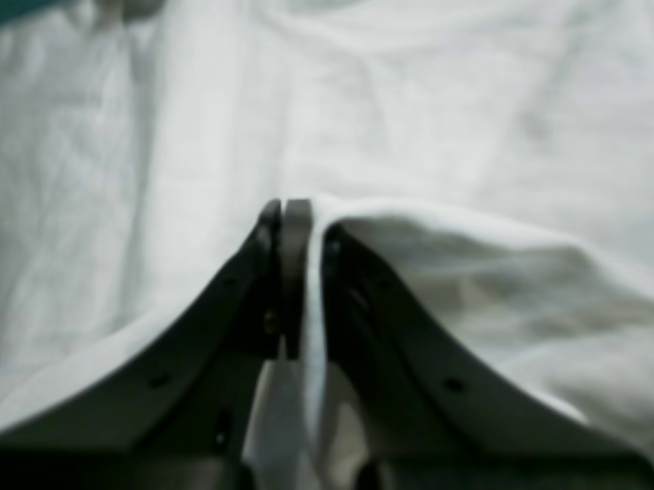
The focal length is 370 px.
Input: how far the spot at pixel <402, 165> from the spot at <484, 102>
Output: 41 mm
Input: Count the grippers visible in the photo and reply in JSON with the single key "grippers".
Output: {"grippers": 1}
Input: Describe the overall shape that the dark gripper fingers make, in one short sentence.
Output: They form a rough triangle that narrows toward the top.
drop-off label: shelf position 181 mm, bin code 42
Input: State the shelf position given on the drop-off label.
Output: 181 mm
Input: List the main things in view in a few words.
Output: White cloth, black gripper
